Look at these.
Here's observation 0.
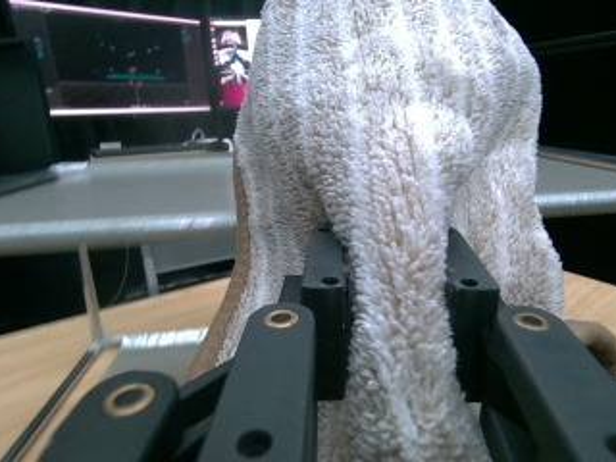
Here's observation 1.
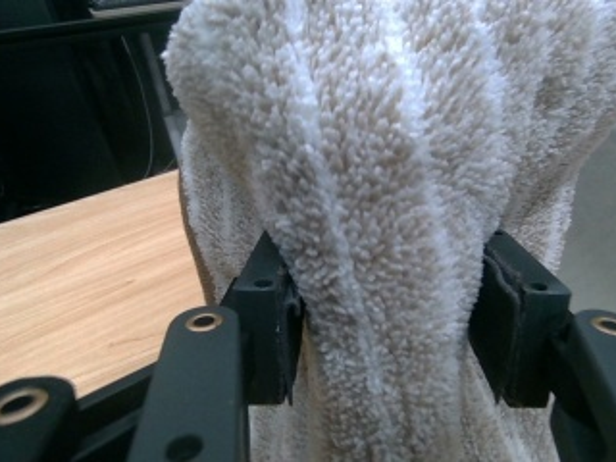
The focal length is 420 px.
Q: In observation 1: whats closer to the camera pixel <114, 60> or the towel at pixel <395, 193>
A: the towel at pixel <395, 193>
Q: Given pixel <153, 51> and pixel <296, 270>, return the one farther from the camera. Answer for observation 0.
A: pixel <153, 51>
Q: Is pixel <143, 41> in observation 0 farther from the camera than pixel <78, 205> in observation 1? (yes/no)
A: yes
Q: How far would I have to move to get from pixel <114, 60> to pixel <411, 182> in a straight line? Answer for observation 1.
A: about 5.8 feet
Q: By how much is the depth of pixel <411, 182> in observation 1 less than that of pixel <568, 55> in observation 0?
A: 3.3 feet
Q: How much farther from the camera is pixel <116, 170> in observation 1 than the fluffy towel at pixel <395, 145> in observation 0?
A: 4.6 feet
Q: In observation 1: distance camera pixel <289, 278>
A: about 0.3 feet
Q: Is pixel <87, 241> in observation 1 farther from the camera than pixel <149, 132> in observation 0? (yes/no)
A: no
